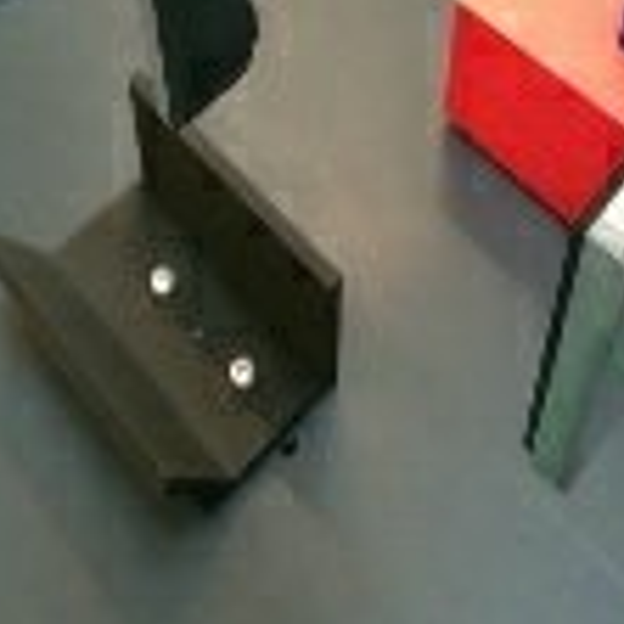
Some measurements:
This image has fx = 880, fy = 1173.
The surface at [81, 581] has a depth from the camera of 31.8 cm.
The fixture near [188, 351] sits 35.9 cm from the camera.
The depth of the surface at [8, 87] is 44.8 cm.
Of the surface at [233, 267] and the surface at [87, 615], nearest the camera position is the surface at [87, 615].
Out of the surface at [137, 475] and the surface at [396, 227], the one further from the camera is the surface at [396, 227].
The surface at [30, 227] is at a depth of 40.3 cm.
